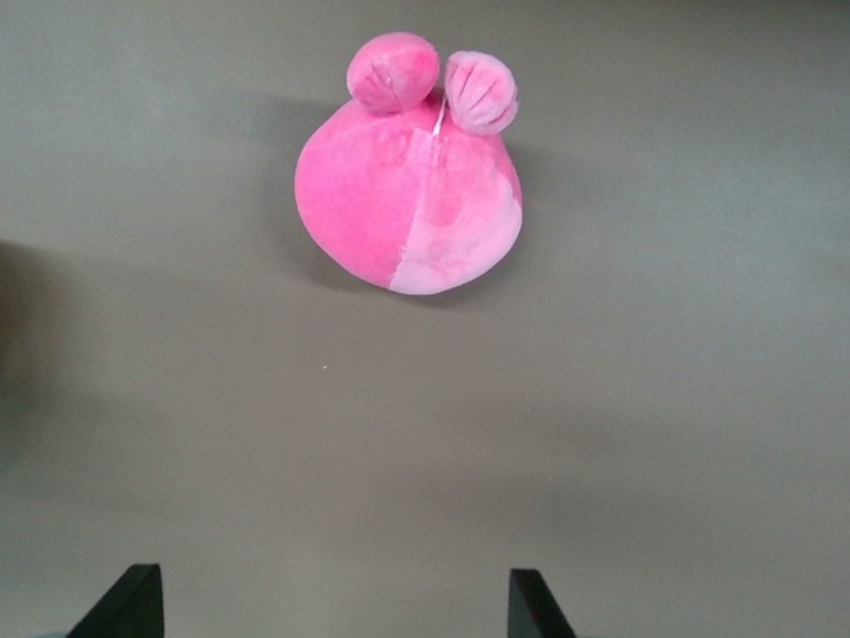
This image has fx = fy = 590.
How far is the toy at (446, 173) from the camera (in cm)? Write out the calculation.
True size: about 17.0 cm
Edges: (310, 137), (520, 194)
Size in the image = sqrt((520 - 310)^2 + (194 - 137)^2) = 218 px
Depth = focal length * true size / size in the image = 590 * 17.0 / 218 = 46.0 cm
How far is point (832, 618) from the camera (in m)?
0.657
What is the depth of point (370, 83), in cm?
37.7
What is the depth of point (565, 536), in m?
0.631
